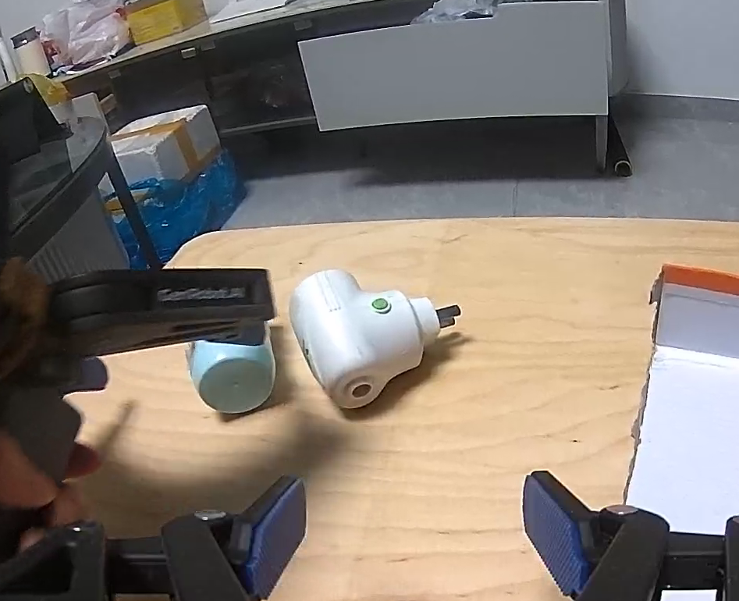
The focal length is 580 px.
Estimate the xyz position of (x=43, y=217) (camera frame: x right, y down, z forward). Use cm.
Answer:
(-31.6, -8.5, 49.8)

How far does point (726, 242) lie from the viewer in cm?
32.1

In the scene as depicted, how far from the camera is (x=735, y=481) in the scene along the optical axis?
19.3cm

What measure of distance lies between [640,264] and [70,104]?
1.463 meters

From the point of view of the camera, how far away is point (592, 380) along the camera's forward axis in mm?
257

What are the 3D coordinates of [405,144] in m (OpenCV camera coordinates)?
(0.089, -0.405, 1.471)

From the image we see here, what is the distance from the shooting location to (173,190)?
1194 millimetres

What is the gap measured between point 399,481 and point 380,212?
1018 mm

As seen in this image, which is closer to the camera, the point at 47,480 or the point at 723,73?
the point at 47,480

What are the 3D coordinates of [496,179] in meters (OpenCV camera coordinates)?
(0.276, -0.268, 1.246)

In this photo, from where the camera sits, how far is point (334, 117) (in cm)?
117.6

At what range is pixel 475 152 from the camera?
1365mm

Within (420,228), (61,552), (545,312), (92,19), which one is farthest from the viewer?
(92,19)

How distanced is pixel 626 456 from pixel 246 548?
184 mm

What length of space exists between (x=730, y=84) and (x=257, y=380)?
1570mm

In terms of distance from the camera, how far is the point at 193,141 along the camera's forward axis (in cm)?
125.2

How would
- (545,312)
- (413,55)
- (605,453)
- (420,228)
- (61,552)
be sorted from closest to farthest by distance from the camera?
(61,552) → (605,453) → (545,312) → (420,228) → (413,55)

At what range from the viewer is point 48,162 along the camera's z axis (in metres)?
0.609

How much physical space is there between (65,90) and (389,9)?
0.860 m

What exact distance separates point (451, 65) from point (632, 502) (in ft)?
3.291

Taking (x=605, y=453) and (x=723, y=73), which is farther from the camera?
(x=723, y=73)

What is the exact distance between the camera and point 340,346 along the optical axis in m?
0.258
